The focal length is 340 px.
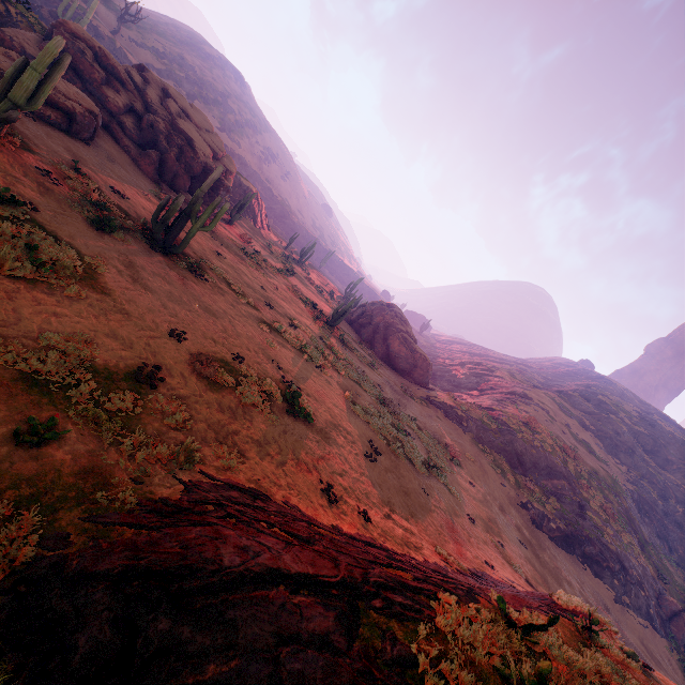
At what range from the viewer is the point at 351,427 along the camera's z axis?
13.7m

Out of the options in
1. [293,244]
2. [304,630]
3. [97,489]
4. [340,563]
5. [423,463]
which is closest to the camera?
[304,630]

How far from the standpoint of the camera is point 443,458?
68.3ft

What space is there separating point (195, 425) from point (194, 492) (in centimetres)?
220

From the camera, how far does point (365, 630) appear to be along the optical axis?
325 cm

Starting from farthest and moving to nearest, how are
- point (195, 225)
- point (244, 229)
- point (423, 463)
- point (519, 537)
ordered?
point (244, 229) → point (519, 537) → point (423, 463) → point (195, 225)

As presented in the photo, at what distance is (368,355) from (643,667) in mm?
23843

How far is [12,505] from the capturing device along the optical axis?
3.85 meters

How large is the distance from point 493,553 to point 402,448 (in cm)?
555

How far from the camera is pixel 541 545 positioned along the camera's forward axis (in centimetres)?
2230

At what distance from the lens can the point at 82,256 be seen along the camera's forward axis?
29.2 ft

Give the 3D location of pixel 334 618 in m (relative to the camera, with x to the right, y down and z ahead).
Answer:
(-0.08, 2.63, 3.27)

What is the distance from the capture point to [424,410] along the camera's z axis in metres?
28.8

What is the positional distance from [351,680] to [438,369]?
56762 mm

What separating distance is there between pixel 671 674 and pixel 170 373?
34.8 meters

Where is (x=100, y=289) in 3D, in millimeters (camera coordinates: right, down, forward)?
(-5895, -1288, 8328)

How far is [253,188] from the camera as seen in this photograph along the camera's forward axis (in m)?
41.1

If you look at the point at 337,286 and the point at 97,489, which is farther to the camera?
the point at 337,286

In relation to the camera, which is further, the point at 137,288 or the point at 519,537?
the point at 519,537

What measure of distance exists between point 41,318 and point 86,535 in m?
4.38

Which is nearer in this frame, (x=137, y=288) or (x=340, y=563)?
(x=340, y=563)

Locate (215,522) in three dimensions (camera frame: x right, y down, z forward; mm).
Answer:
(-1585, 2254, 4281)

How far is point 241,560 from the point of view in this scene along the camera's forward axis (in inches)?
144
